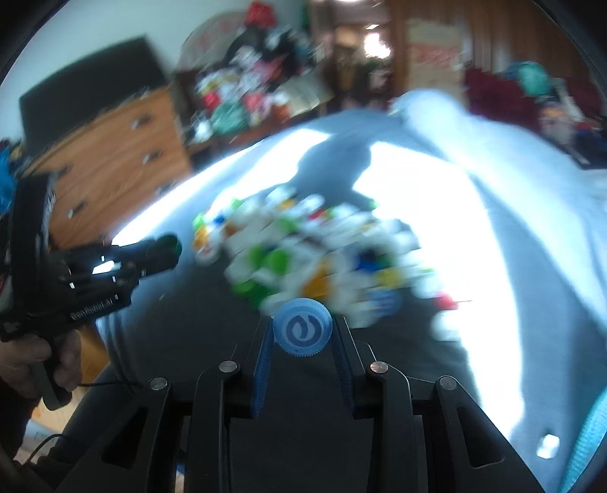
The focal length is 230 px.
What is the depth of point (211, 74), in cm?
102.3
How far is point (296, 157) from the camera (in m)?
0.57
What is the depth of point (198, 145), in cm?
108.0
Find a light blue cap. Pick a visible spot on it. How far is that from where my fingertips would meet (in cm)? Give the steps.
Where the fingertips would meet: at (300, 327), depth ~ 12.9 cm
Light blue cap: at (302, 330), depth ~ 11.2 cm
Ahead = object depth - fingertip depth = 11.2 - 12.9 = -1.7 cm
Right of the fingertips ~ 0.1 cm
Down from the fingertips ~ -0.3 cm
Straight-line distance = sqrt(ahead**2 + right**2 + down**2) = sqrt((-1.7)**2 + 0.1**2 + (-0.3)**2) = 1.7 cm
